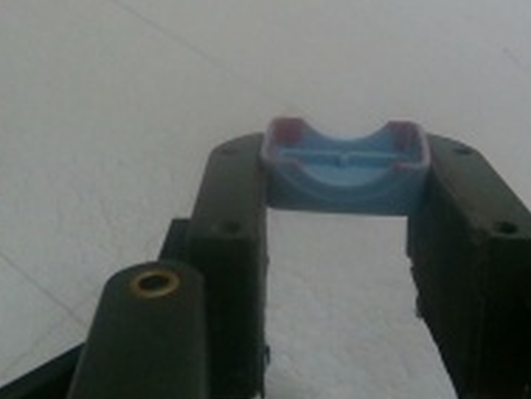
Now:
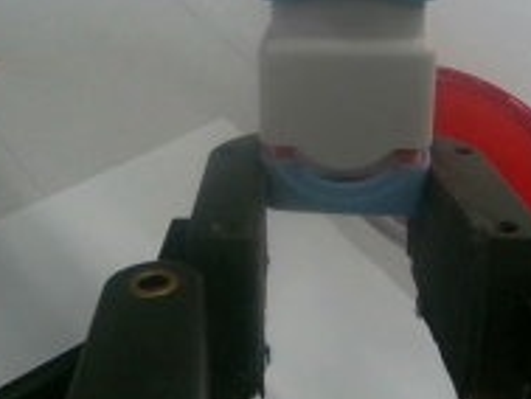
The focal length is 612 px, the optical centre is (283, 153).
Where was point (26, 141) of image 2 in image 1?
out of view
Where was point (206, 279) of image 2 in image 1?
on the gripper
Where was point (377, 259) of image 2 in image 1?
out of view
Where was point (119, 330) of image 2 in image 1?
on the gripper
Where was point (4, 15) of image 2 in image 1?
out of view
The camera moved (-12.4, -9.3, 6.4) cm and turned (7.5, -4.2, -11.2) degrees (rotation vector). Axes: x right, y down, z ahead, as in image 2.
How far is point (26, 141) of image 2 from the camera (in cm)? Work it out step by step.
Same point in image 1: out of view, so can't triangulate
Depth by eye ≈ 16.9 cm
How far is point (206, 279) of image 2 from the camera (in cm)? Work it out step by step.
Same point in image 1: it moves with the camera, so can't triangulate
Depth by eye ≈ 7.1 cm
